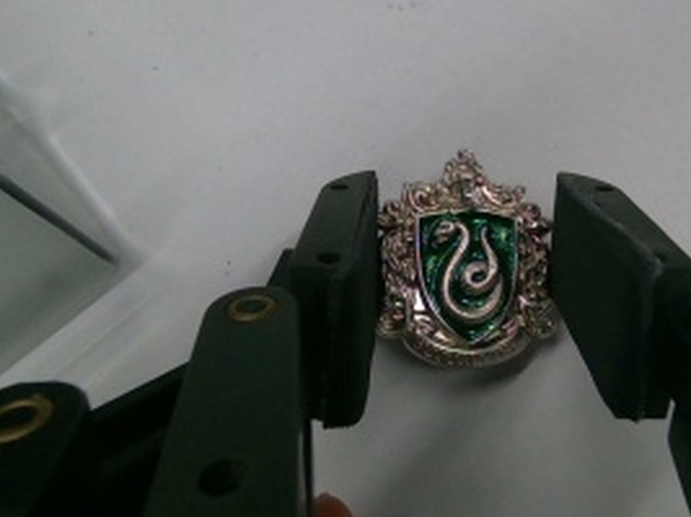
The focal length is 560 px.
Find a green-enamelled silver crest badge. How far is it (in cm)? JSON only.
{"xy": [467, 311], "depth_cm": 9.2}
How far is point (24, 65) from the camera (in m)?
0.139
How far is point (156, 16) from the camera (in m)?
0.145
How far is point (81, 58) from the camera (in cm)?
14.0
